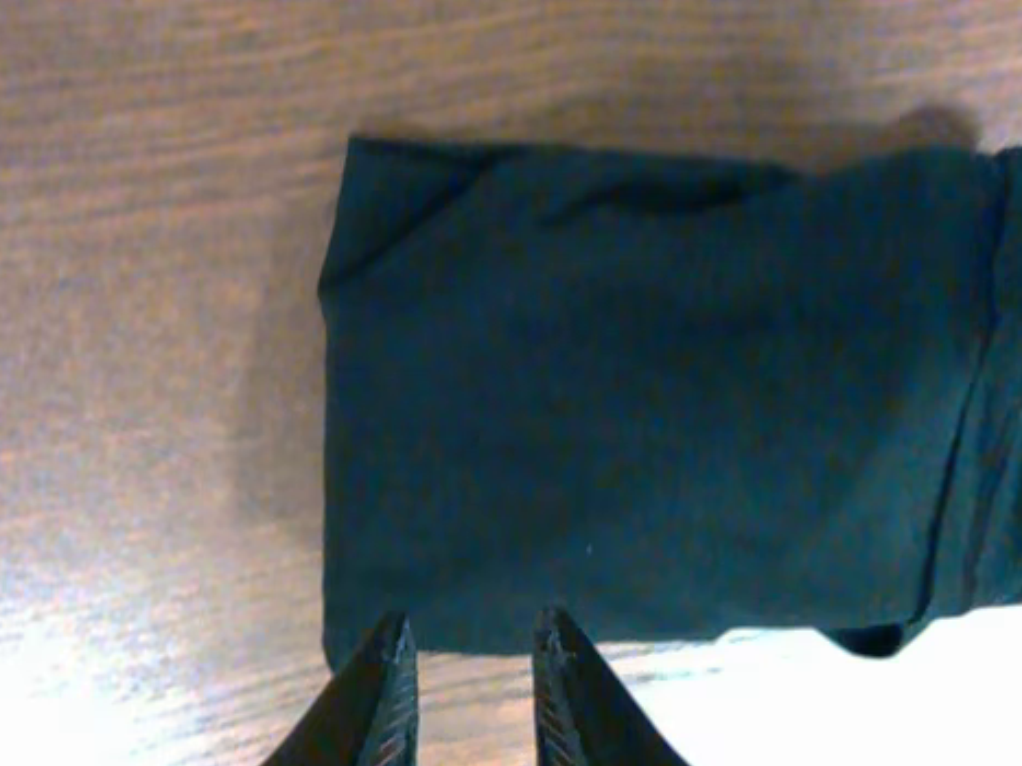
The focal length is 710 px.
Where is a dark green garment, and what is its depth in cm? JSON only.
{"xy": [738, 392], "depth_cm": 17.2}
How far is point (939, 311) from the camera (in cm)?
17.9
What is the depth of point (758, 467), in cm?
17.2
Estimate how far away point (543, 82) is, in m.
0.193
